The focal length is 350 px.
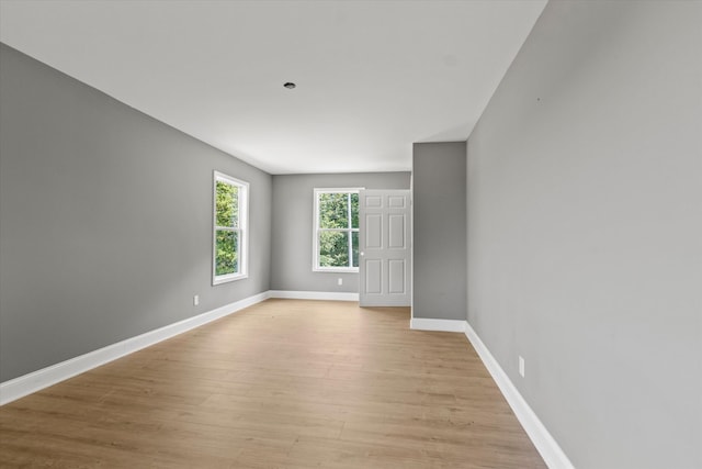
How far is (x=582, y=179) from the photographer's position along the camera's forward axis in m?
1.50

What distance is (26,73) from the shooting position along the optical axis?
2580 mm

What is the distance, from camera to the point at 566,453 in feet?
5.39

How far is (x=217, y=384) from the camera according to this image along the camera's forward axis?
9.12 feet

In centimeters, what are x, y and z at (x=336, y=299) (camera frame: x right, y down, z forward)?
(-28, 123, 668)

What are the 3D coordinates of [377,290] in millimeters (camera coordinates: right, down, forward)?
(467, 973, 6102)

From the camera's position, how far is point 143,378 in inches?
114

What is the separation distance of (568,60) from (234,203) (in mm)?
5183

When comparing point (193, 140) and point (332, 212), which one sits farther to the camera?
point (332, 212)

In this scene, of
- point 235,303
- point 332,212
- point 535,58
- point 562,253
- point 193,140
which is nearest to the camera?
point 562,253

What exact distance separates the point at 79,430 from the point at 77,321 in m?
1.18

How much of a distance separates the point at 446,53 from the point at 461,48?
0.10m

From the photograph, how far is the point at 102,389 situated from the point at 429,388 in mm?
2509

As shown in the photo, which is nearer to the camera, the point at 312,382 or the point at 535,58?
the point at 535,58

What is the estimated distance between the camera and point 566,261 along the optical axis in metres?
1.66

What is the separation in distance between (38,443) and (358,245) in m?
5.24

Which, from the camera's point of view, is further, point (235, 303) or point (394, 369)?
point (235, 303)

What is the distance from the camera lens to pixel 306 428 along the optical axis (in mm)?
2141

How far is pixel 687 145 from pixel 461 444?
1.79m

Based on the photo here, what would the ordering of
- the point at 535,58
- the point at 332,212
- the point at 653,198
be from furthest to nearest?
1. the point at 332,212
2. the point at 535,58
3. the point at 653,198

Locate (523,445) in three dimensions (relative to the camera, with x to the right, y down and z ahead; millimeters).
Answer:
(971, 1184, 1974)

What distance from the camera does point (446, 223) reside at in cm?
453

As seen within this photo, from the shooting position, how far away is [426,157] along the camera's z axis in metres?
4.64
